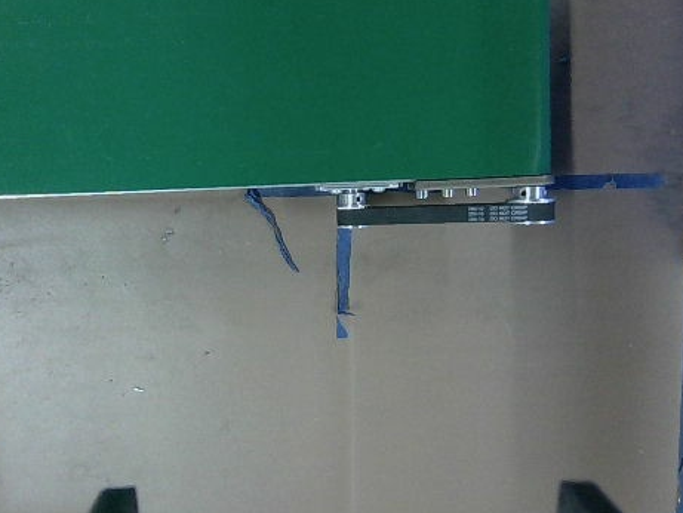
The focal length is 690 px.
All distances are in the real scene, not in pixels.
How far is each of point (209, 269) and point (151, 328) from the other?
56 millimetres

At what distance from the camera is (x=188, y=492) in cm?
47.2

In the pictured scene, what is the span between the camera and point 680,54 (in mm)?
467

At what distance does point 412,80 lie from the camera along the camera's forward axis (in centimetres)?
38.6

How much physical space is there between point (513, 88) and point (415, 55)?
5.8 cm

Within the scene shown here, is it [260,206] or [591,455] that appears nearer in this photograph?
[260,206]

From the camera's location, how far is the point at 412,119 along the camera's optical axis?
15.26 inches

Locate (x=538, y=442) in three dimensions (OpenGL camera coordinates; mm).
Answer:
(136, -129, -488)

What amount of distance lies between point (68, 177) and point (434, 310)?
249mm

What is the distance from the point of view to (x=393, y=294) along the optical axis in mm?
469

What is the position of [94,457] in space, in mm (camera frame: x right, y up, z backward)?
(-170, -138, -464)

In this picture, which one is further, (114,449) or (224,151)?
(114,449)

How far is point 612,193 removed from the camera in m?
0.474

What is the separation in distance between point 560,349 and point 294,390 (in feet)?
0.604

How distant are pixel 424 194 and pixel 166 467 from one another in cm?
25.7

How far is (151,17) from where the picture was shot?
1.220 feet

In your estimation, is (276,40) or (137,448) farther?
(137,448)

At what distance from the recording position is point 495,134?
0.392 meters

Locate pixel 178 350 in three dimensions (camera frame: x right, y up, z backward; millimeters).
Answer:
(-110, -64, -461)

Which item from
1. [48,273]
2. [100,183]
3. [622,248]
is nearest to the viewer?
[100,183]

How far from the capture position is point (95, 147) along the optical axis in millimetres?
375

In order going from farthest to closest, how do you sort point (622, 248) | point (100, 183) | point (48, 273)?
point (622, 248) → point (48, 273) → point (100, 183)

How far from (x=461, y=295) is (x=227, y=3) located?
9.45 inches
